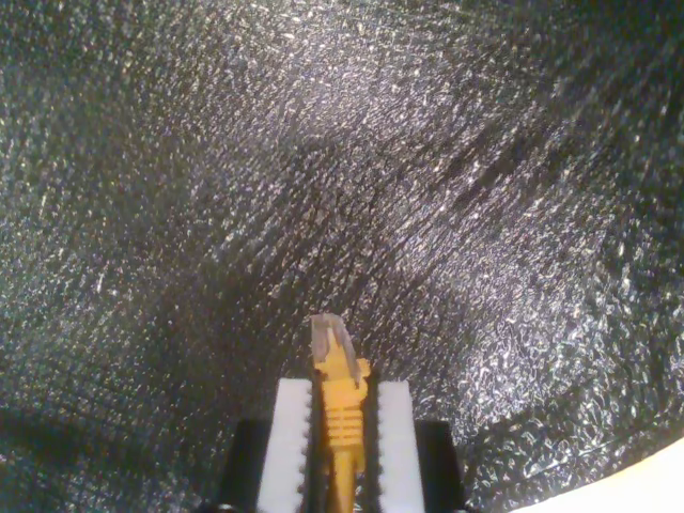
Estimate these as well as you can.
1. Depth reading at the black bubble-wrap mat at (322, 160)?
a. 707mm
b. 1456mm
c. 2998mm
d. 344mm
d
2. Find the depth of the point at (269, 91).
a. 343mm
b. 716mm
a
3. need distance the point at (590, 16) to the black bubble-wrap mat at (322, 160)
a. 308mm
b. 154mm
b
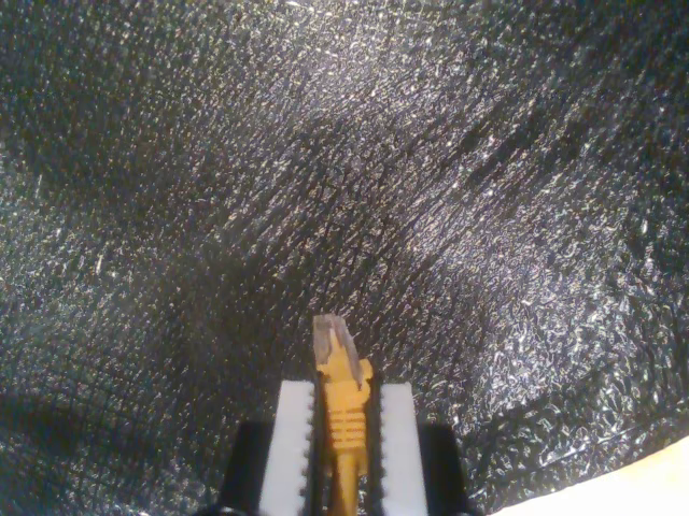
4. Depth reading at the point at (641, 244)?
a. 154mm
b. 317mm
b
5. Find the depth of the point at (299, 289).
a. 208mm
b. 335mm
b
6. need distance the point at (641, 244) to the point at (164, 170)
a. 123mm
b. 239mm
b
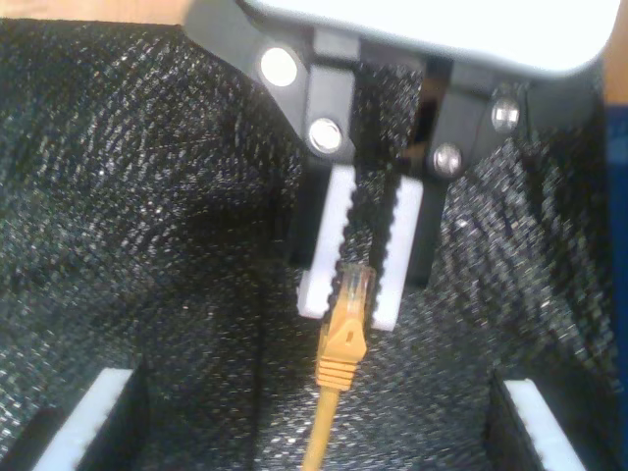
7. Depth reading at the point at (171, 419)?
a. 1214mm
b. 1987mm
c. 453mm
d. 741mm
c
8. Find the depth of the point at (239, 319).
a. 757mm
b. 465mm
b
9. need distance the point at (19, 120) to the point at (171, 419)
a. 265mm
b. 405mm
a
